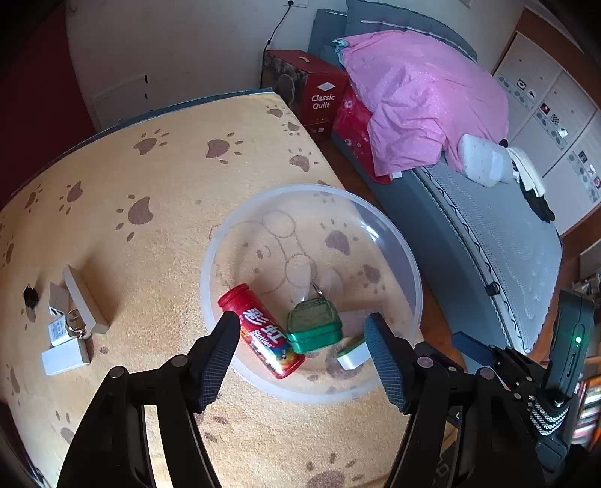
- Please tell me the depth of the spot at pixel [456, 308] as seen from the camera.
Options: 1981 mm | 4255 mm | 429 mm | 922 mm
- 922 mm
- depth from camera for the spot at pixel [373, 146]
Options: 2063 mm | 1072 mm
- 1072 mm
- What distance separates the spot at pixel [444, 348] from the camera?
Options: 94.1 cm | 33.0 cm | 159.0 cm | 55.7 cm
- 94.1 cm
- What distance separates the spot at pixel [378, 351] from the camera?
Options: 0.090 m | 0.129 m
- 0.090 m
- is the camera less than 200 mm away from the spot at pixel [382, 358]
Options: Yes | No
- Yes
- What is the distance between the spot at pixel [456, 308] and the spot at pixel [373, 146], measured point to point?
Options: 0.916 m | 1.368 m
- 0.916 m
